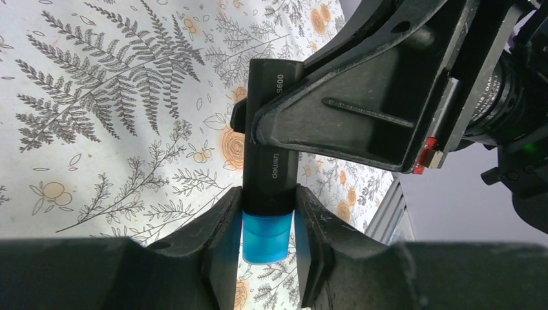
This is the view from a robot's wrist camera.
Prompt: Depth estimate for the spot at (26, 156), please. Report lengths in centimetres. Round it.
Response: 16 cm.

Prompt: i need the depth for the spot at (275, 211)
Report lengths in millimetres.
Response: Somewhere near 135 mm.

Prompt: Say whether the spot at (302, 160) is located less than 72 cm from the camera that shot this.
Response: yep

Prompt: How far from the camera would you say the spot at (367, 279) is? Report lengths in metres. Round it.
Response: Roughly 0.05 m.

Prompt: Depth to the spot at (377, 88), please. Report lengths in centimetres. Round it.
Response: The spot at (377, 88) sits about 13 cm away.

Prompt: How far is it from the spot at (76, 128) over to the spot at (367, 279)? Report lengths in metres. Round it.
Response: Estimated: 0.20 m.

